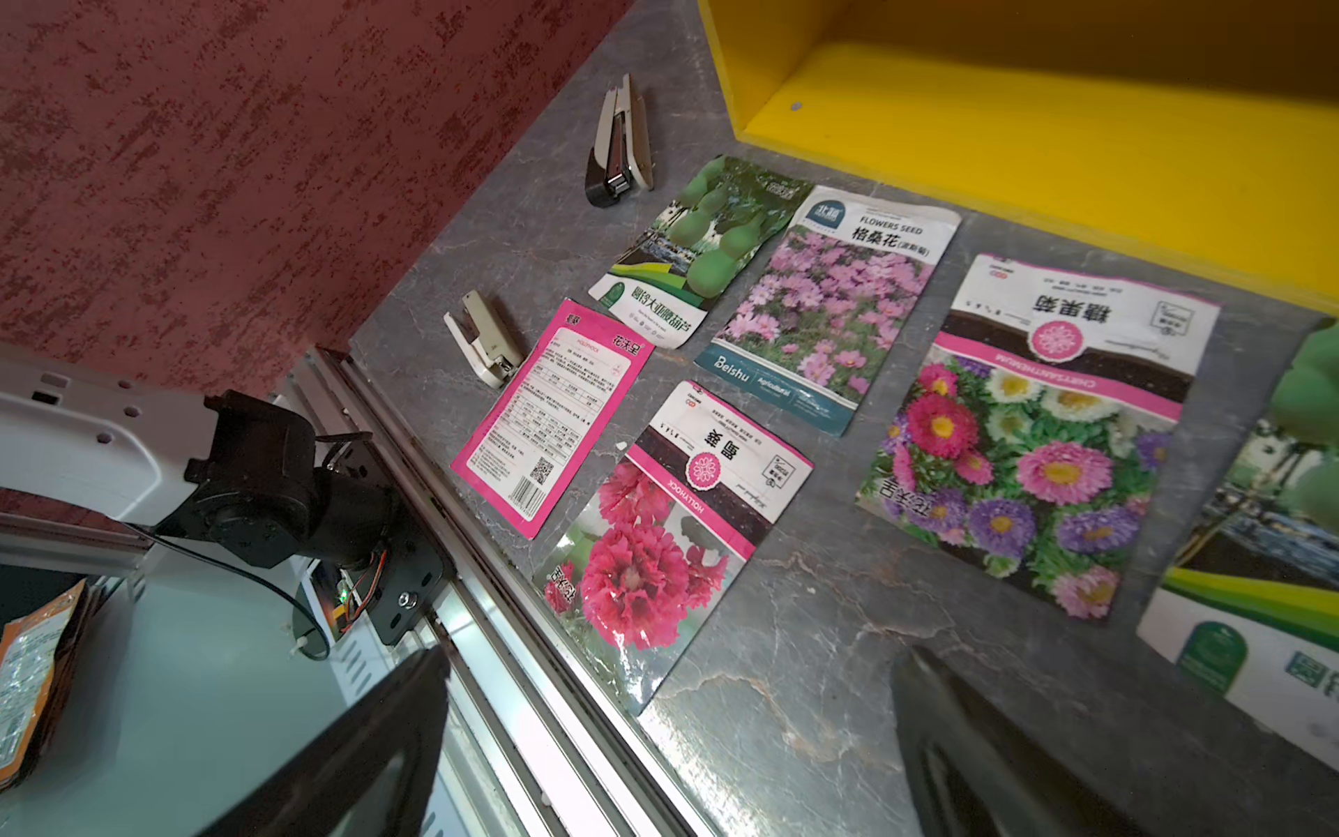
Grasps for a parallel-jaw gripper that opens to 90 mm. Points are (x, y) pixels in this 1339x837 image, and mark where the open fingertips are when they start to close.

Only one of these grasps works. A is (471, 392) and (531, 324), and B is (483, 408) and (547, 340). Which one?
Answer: A

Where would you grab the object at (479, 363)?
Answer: [[465, 362], [513, 314]]

